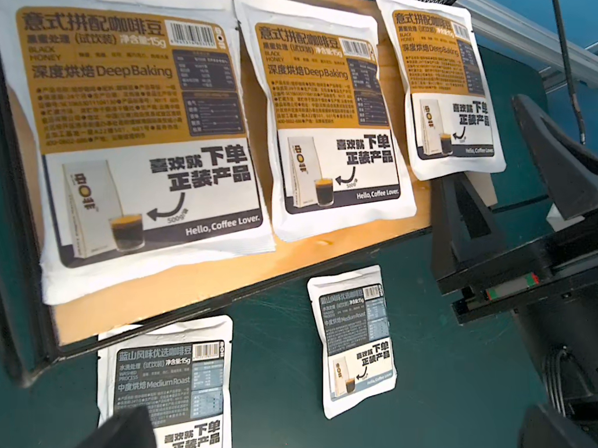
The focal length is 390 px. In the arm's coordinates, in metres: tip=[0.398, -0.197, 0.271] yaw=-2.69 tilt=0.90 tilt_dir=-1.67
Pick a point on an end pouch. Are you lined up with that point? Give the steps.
End pouch: pixel (440, 81)
Where the gripper would land if lowered straight down: (158, 324)
Gap right in the image ≈ 0.135 m
Gap up in the image ≈ 0.153 m
Image right, in the arm's axes = (cos(yaw), sin(yaw)) = (cos(-2.69), sin(-2.69)) = (-0.900, -0.436)
Image up, in the arm's axes = (-sin(yaw), cos(yaw)) = (0.436, -0.900)
Move = gap right · image right + gap up · image up = 0.135 · (-0.900, -0.436) + 0.153 · (0.436, -0.900) = (-0.055, -0.197) m
Goal = tip + move = (0.398, -0.197) + (-0.055, -0.197) = (0.343, -0.394) m
Distance to move = √((-0.055)² + (-0.197)²) = 0.205 m
Lined up (within 0.02 m)? 0.205 ≥ 0.02, so no
